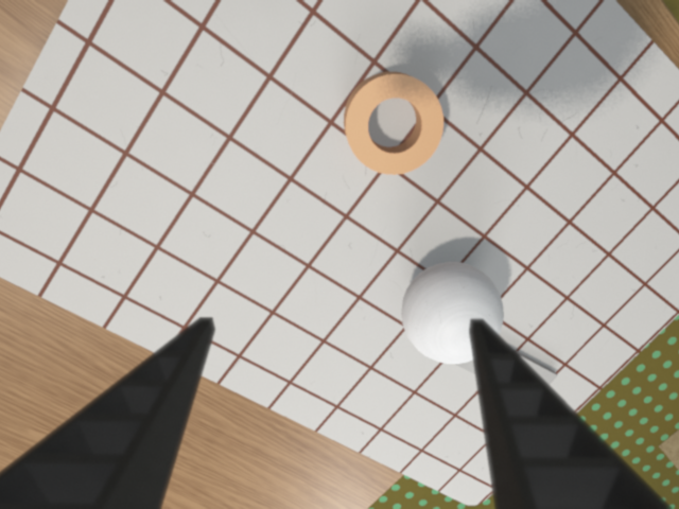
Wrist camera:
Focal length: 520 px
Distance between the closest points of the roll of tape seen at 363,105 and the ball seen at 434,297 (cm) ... 6.4
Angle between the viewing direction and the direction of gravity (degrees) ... 24
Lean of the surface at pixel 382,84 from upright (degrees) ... 89
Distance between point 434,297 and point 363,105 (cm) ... 12.1
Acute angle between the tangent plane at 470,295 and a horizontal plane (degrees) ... 49
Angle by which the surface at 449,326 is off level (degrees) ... 24
